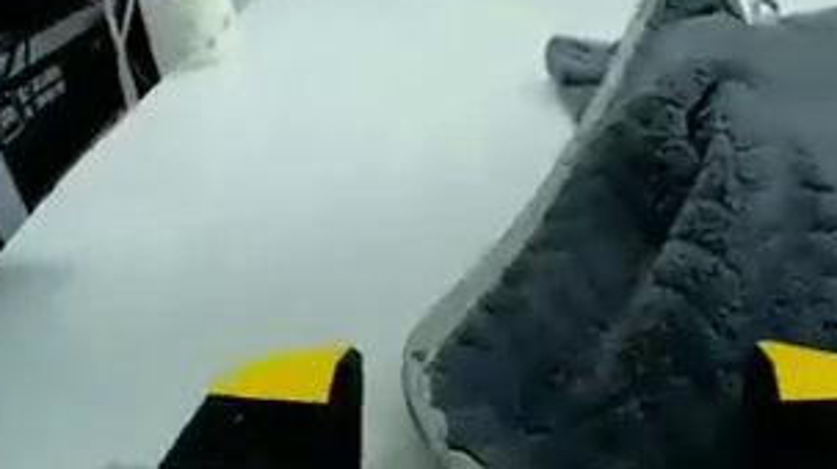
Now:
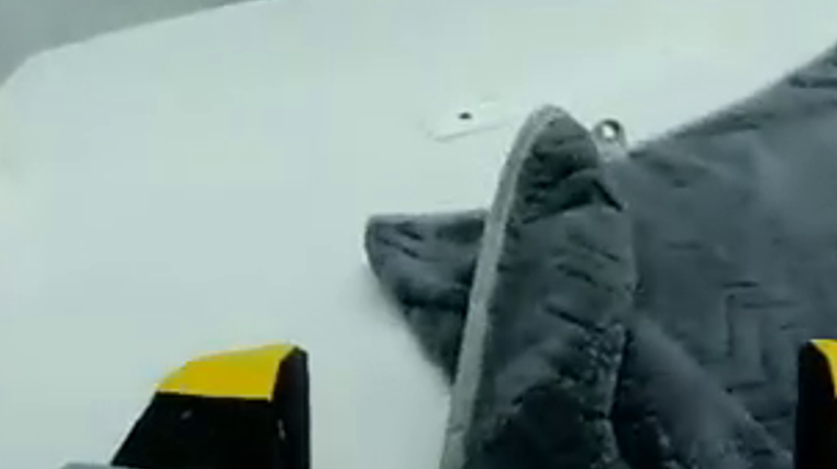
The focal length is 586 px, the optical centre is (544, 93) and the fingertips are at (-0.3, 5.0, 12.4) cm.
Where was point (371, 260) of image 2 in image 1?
[546, 62]
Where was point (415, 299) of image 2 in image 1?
[574, 81]
